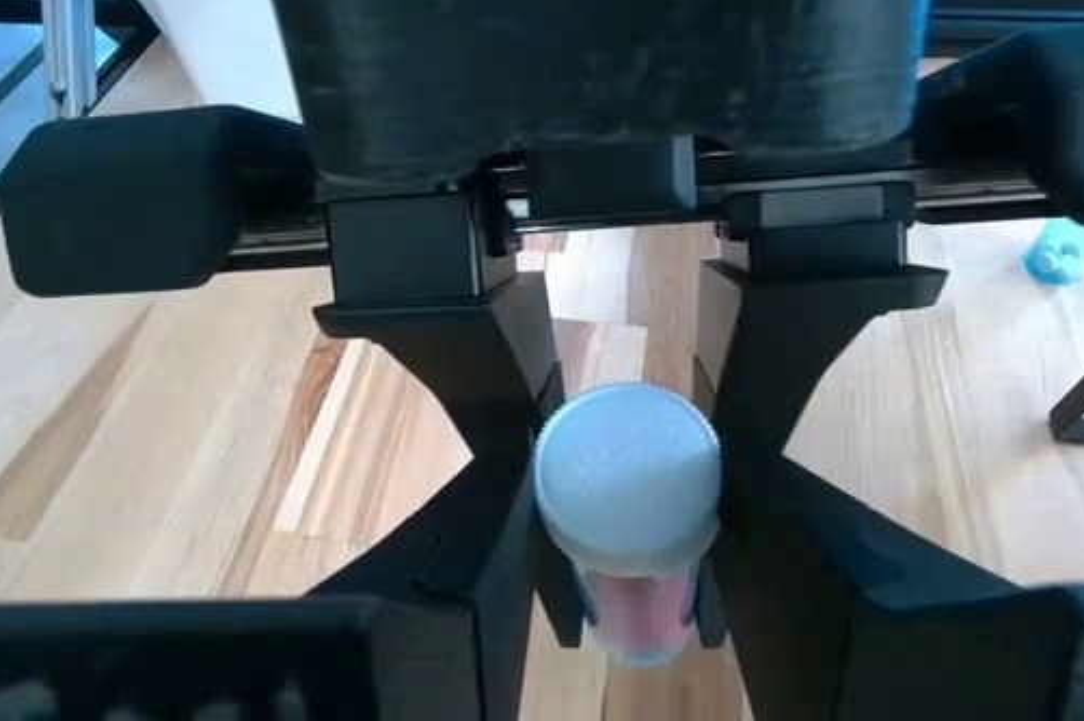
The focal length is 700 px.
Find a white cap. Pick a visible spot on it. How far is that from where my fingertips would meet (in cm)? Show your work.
Where the fingertips would meet: pixel (625, 452), depth ≈ 10.9 cm
White cap: pixel (627, 452), depth ≈ 9.4 cm
Ahead = object depth - fingertip depth = 9.4 - 10.9 = -1.5 cm
Right of the fingertips ≈ -0.1 cm
Down from the fingertips ≈ -0.3 cm
Total distance = sqrt(ahead^2 + right^2 + down^2) = sqrt((-1.5)^2 + (-0.1)^2 + (-0.3)^2) = 1.5 cm
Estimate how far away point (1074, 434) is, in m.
0.267
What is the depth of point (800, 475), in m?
0.085
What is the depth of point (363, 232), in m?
0.105
